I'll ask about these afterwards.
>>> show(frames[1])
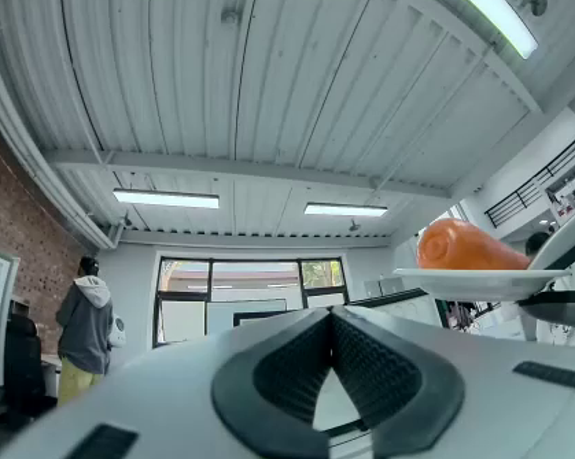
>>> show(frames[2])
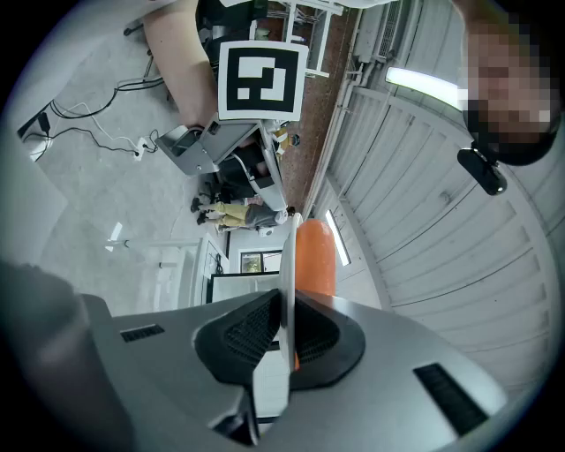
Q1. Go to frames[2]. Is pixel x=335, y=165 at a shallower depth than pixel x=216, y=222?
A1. no

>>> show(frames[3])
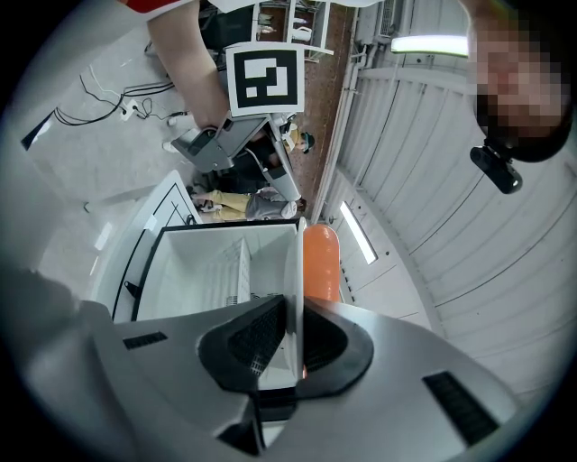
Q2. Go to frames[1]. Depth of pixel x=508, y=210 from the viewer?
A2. 4.9 m

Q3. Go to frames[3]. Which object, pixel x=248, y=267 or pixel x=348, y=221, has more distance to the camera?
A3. pixel x=348, y=221

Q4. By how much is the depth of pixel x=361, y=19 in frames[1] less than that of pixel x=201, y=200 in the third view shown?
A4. 1.0 m

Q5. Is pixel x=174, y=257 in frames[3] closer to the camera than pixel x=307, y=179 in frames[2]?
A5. yes

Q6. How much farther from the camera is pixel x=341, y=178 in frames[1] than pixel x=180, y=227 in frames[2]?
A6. 0.8 m

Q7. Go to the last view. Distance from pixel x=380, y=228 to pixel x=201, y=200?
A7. 2.8 m

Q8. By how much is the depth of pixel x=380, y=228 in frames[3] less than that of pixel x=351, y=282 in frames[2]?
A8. 0.8 m

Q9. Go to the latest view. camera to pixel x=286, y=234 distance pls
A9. 0.4 m

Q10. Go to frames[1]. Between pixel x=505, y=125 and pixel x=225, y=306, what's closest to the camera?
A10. pixel x=505, y=125

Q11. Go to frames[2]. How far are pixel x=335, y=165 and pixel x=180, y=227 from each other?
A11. 3.3 m

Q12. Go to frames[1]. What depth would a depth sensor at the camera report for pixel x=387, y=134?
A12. 1.9 m

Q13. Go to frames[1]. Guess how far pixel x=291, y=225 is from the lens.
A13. 3.6 m

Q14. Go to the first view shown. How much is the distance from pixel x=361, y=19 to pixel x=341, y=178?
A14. 1.7 m

